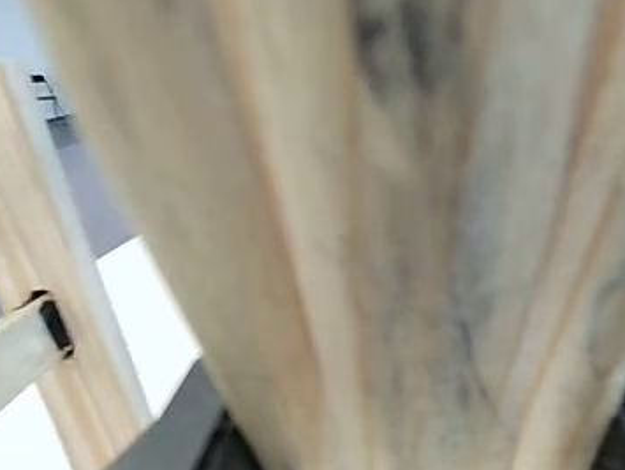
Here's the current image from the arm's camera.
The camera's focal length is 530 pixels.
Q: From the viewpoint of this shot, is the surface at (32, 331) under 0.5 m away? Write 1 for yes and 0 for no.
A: 1
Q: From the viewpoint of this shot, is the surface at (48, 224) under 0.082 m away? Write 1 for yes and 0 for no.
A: 0
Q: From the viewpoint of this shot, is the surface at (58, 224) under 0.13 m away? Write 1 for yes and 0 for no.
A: 0
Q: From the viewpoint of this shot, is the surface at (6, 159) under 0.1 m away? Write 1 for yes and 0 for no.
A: 0
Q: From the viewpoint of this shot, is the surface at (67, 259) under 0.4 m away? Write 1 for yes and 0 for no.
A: 1
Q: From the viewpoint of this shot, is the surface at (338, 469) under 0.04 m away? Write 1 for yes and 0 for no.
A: 0
